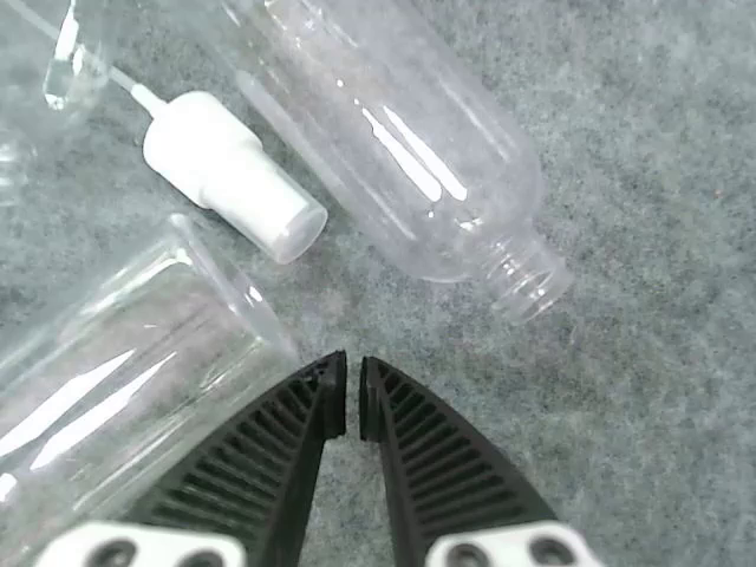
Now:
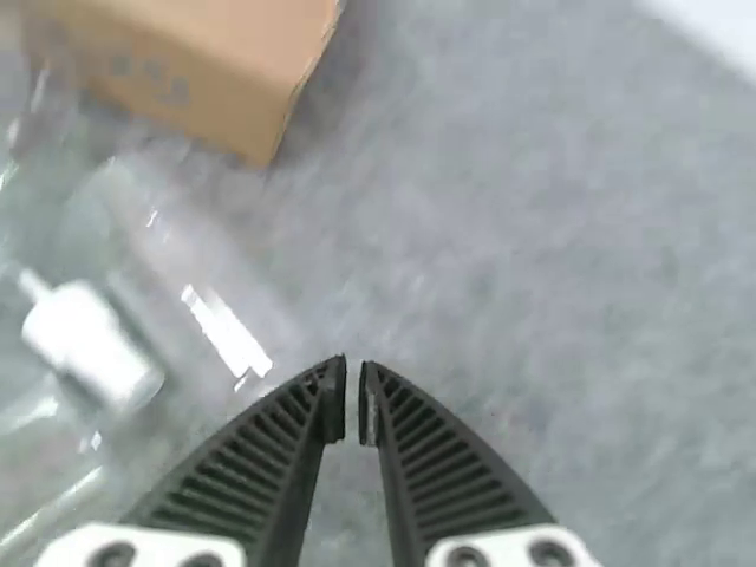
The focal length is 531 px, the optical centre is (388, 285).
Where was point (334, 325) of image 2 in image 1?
[552, 126]
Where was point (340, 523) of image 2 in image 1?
[574, 399]
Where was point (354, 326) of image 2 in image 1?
[583, 126]
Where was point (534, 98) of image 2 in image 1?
out of view
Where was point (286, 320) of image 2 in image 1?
[481, 125]
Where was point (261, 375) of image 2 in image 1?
[452, 205]
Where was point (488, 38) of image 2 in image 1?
out of view
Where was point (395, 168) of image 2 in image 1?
out of view
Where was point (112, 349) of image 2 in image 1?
[256, 177]
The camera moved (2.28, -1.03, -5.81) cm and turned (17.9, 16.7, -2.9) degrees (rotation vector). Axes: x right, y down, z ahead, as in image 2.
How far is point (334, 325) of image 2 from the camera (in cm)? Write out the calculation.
Match in image 1: (552, 126)
Lens distortion: small
With the camera's turn undone = (552, 126) rotated by (-17.9, -16.7, 2.9) degrees = (391, 304)
Parallax in x = 391 - 334 = 57 px
Pixels from centre = 391 - 388 = 3 px
Depth = (focal length * move right - pixels from centre * move ahead) / parallax = (531 * 2.28 - 3 * (-5.81)) / 57 = (1210.68 - (-17.43)) / 57 = 1228.11 / 57 = 21.5 cm
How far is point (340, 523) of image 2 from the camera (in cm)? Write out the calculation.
Match in image 1: (574, 399)
Lens distortion: small
With the camera's turn undone = (574, 399) rotated by (-17.9, -16.7, 2.9) degrees = (413, 586)
Parallax in x = 413 - 340 = 73 px
Pixels from centre = 413 - 388 = 25 px
Depth = (focal length * move right - pixels from centre * move ahead) / parallax = (531 * 2.28 - 25 * (-5.81)) / 73 = (1210.68 - (-145.25)) / 73 = 1355.93 / 73 = 18.6 cm
